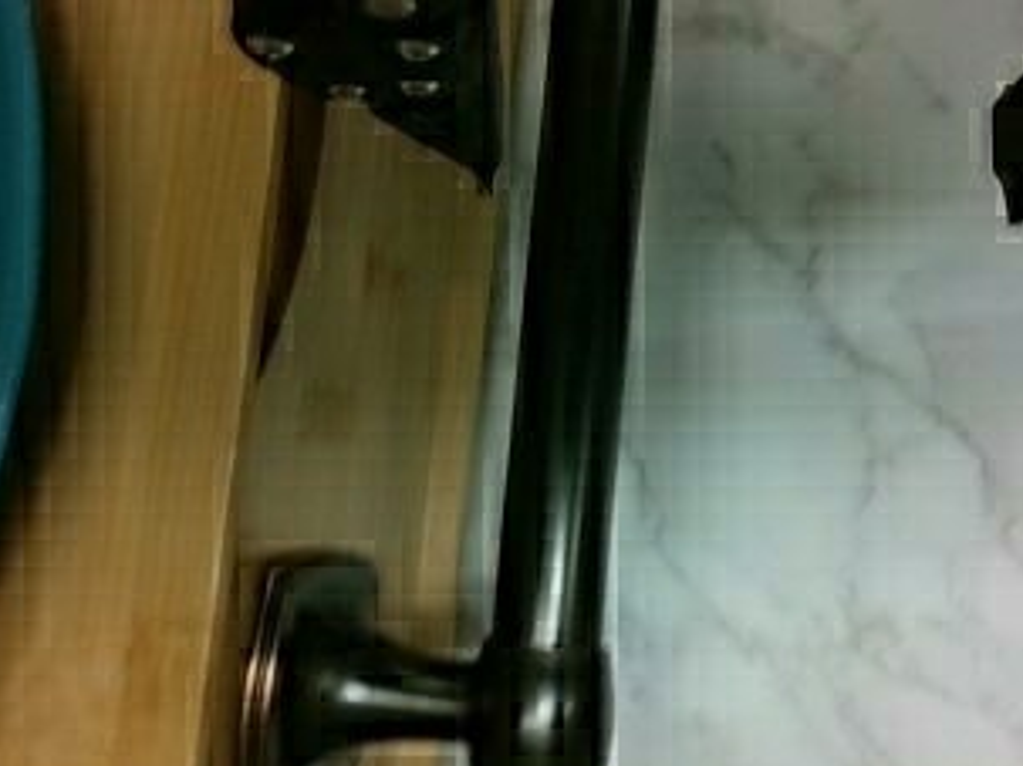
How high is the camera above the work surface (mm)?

Around 282 mm

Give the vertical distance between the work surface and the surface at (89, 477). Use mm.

Around 133 mm

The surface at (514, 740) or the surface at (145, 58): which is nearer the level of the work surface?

The surface at (514, 740)

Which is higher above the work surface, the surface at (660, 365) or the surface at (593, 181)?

The surface at (593, 181)

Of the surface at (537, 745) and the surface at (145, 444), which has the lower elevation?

The surface at (537, 745)

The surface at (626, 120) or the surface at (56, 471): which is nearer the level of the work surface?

The surface at (626, 120)

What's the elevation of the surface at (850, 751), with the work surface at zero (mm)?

Around 0 mm

